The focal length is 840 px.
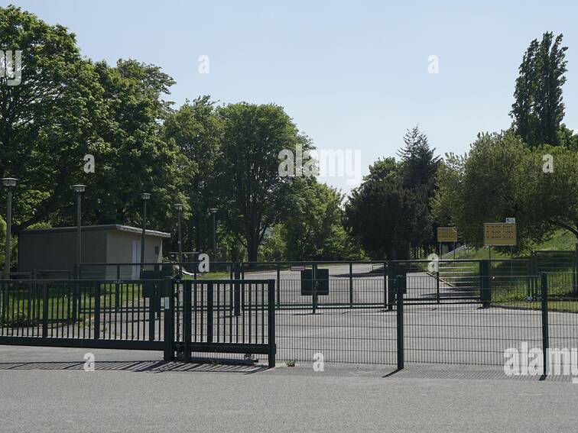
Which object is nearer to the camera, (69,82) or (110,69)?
(69,82)

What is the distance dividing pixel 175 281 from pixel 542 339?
661 centimetres

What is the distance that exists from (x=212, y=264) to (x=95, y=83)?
72.7ft

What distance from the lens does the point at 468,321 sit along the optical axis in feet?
50.3

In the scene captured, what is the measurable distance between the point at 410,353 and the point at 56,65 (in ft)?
110

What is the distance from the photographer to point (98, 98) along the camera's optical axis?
47613mm

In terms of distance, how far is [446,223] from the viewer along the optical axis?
63474mm

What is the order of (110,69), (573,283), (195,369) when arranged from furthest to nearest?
(110,69), (573,283), (195,369)

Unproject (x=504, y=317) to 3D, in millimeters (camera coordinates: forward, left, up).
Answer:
(14768, -3795, -1779)

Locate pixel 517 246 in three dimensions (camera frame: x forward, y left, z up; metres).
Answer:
(47.38, -12.94, -1.69)

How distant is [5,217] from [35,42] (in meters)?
9.41

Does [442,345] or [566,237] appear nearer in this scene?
[442,345]

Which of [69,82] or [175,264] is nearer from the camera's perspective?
[175,264]

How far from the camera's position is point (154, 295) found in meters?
15.9

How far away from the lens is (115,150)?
4830 centimetres

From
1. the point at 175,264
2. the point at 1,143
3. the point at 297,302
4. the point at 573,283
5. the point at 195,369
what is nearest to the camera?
the point at 195,369

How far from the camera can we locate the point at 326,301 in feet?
84.4

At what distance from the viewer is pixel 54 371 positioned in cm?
1478

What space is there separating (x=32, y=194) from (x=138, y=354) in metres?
30.9

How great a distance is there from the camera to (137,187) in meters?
49.2

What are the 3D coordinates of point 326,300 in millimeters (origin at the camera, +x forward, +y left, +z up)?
(25859, -1142, -2576)

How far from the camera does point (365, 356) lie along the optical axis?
15.9m

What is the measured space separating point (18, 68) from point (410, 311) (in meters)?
30.5
